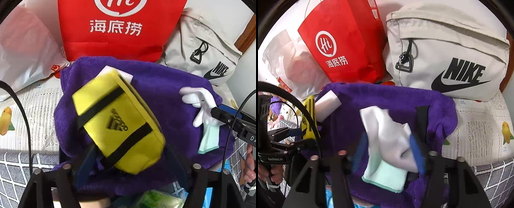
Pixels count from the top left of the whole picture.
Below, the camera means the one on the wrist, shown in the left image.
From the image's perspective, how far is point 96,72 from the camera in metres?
0.193

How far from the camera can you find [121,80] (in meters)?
0.118

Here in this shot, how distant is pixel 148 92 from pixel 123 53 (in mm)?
101

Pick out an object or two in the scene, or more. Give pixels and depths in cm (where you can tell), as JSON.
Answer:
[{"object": "white plastic bag", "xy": [21, 49]}, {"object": "glove", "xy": [204, 114], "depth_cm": 18.1}, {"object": "purple towel", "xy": [169, 90], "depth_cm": 23.0}, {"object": "red paper bag", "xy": [119, 25], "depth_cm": 16.7}]

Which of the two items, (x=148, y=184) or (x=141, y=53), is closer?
(x=148, y=184)

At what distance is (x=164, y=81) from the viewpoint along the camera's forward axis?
23.3 centimetres

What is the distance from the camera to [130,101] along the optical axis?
0.113 metres

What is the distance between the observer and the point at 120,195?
9.2 cm

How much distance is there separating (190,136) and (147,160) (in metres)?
0.127

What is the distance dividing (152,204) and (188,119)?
172mm

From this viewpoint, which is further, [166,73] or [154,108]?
[166,73]

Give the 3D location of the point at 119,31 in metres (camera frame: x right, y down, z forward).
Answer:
(-0.016, -0.138, 0.178)

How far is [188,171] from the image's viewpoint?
5.9 cm

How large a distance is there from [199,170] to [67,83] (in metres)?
0.197

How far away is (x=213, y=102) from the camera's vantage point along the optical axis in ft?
0.548

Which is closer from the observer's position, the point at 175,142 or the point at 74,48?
the point at 175,142

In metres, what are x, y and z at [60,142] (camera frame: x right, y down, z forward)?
(-0.078, 0.042, 0.105)

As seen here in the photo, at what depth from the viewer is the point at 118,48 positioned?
0.211m
